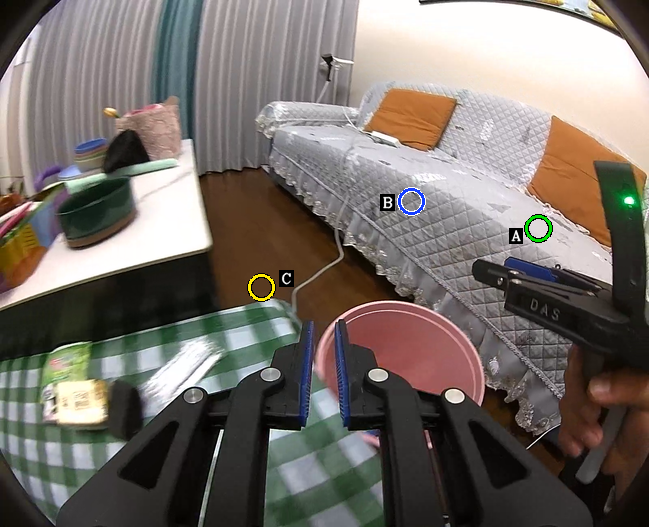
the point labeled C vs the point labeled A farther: The point labeled C
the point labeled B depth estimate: 638 millimeters
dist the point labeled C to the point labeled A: 845 millimeters
